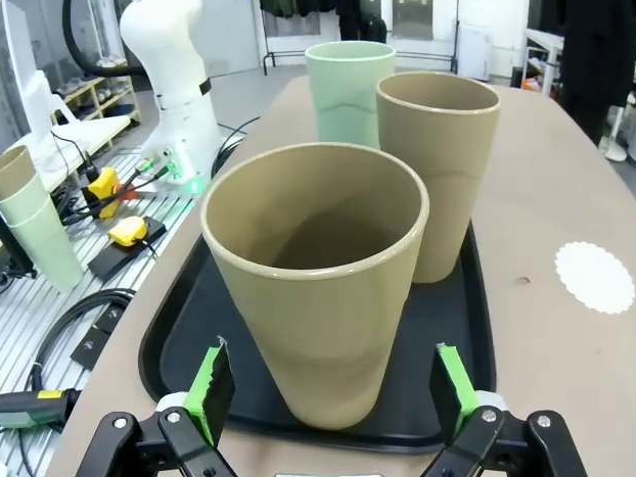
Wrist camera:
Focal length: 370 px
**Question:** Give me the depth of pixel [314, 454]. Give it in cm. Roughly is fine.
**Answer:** 21 centimeters

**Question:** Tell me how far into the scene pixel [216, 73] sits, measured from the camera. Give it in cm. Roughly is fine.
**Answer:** 388 centimeters

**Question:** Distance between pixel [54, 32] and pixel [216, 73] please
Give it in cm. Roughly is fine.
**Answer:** 198 centimeters

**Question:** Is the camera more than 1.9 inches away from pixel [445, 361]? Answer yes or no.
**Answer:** Yes

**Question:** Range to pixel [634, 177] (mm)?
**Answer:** 1938 millimeters

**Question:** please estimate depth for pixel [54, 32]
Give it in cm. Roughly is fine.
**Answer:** 221 centimeters

